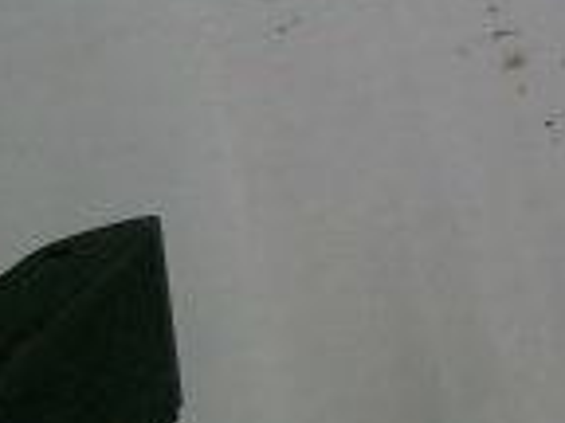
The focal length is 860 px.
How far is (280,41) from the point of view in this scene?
0.837 feet

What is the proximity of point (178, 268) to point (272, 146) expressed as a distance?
0.135 ft

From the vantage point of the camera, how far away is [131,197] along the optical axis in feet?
0.793

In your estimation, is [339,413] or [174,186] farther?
[174,186]

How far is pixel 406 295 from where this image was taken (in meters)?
0.222

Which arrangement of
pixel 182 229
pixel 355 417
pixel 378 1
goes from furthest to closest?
1. pixel 378 1
2. pixel 182 229
3. pixel 355 417

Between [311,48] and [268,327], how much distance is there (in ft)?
0.272

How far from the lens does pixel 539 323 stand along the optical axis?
21.5 centimetres

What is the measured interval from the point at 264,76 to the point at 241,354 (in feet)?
0.263

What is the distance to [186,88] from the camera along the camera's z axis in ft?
0.829

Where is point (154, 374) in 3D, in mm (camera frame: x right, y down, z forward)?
(-13, 17, 95)

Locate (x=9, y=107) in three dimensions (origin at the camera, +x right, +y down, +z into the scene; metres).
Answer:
(-0.071, -0.028, 0.256)

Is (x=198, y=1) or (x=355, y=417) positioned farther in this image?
(x=198, y=1)

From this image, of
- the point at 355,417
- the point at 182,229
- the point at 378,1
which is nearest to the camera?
the point at 355,417

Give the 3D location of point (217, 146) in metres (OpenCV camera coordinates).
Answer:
(-0.016, -0.018, 0.245)

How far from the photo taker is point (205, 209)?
238mm

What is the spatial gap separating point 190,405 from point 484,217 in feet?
0.290

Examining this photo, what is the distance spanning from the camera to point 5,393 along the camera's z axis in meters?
0.072

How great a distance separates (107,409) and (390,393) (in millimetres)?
137

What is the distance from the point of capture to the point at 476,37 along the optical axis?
24.9 centimetres

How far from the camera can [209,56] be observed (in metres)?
0.256

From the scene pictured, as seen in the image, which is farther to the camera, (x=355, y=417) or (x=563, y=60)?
(x=563, y=60)

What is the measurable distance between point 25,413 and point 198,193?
0.166 m
